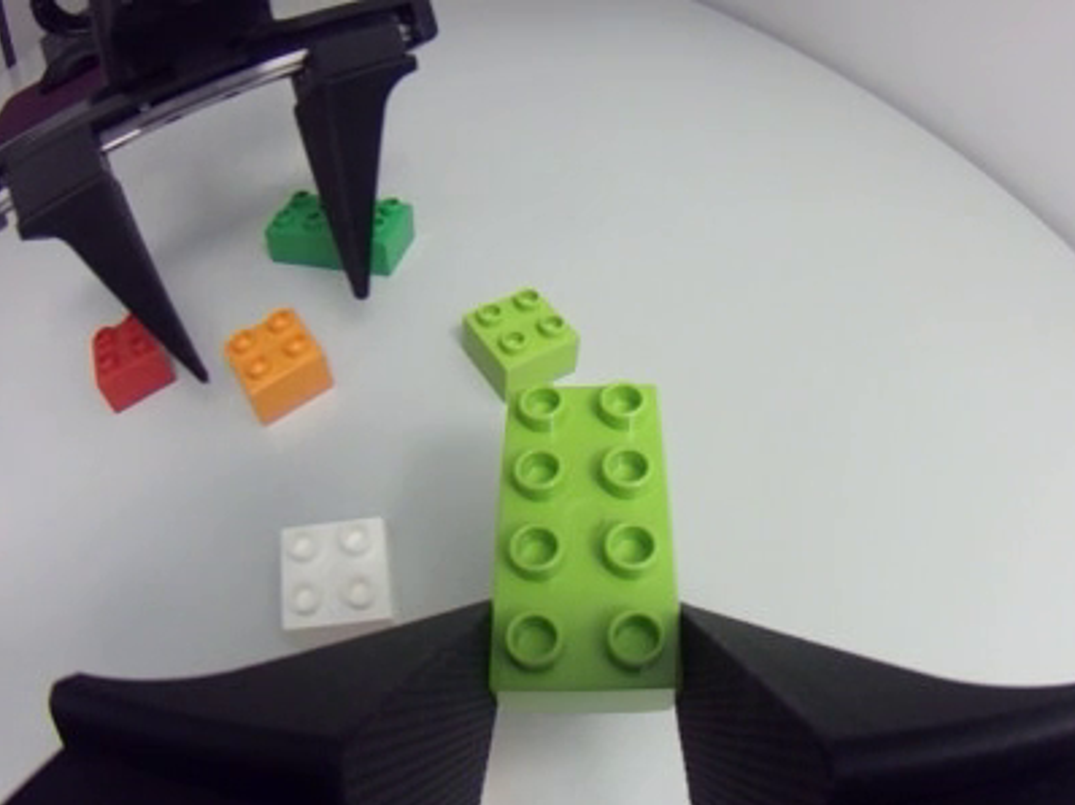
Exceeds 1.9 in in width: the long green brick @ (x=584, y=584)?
no

